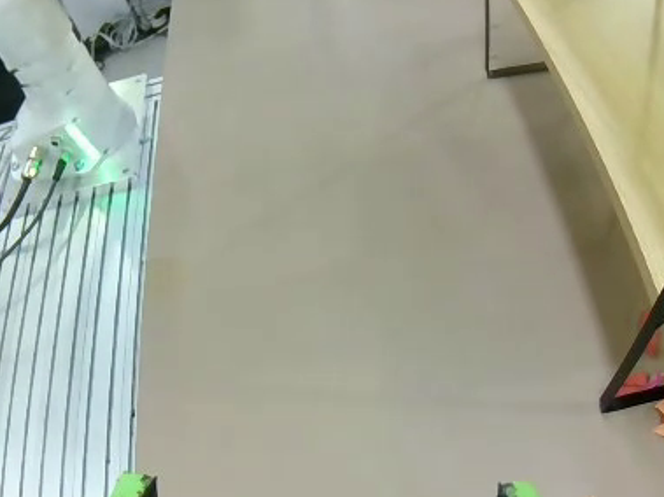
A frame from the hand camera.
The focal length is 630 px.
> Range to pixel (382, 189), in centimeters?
63 cm
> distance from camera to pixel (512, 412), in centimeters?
48 cm
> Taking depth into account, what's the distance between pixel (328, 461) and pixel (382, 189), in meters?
0.27 m
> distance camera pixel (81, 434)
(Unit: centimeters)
68 cm
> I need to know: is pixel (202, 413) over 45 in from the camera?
No
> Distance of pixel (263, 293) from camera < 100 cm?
Yes
